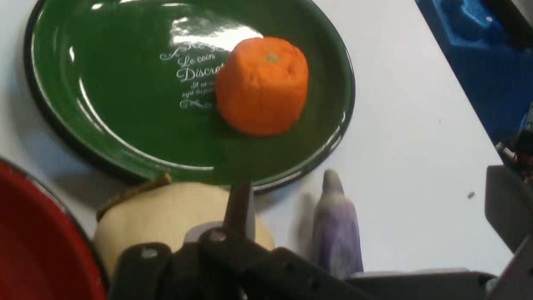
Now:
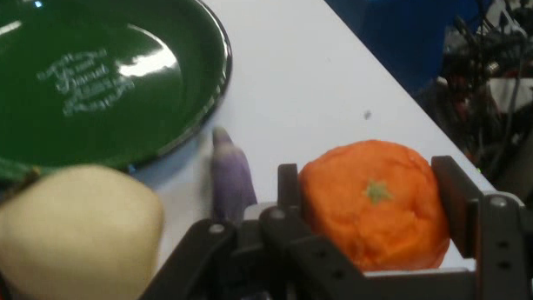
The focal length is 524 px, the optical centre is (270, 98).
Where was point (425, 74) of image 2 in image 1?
hidden
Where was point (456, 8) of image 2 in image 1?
[532, 77]
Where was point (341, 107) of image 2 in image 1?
[445, 178]
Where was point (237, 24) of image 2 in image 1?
[356, 55]
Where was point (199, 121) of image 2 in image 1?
[314, 158]
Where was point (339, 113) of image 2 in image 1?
[442, 184]
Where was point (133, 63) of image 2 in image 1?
hidden
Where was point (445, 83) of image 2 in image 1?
[512, 157]
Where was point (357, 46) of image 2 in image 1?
[470, 115]
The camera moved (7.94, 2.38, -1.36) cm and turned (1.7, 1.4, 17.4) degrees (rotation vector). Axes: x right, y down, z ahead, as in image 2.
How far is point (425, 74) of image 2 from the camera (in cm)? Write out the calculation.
Match in image 1: hidden, so can't triangulate
Estimated depth ≈ 117.2 cm
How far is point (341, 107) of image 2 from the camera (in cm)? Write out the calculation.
Match in image 1: (445, 178)
Lens distortion: small
With the camera's turn undone = (445, 178) rotated by (-1.7, -1.4, -17.4) degrees = (450, 139)
Parallax in x = 450 - 341 = 109 px
Pixels from centre = 450 - 270 = 180 px
Depth = (focal length * move right - pixels from centre * move ahead) / parallax = (524 * 7.94 - 180 * (-1.36)) / 109 = (4160.56 - (-244.8)) / 109 = 4405.36 / 109 = 40.4 cm
